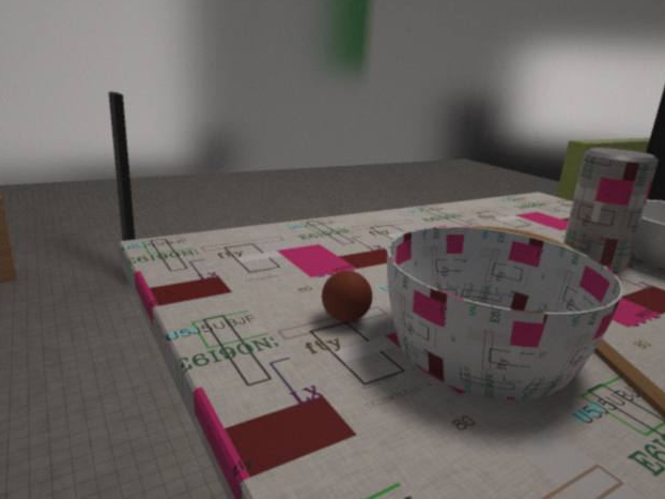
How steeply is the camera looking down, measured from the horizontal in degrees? 21°
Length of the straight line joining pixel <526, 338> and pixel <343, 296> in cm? 13.2 cm
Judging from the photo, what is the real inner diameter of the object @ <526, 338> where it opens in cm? 14.8 cm
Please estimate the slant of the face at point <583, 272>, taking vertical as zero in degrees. 6°
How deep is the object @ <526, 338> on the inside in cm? 6.3 cm
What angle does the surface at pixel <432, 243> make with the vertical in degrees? 6°
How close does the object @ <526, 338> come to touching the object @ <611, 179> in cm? 15.2 cm
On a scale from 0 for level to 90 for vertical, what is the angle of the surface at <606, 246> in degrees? 90°
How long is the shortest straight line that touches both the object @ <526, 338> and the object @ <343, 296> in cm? 1.5 cm
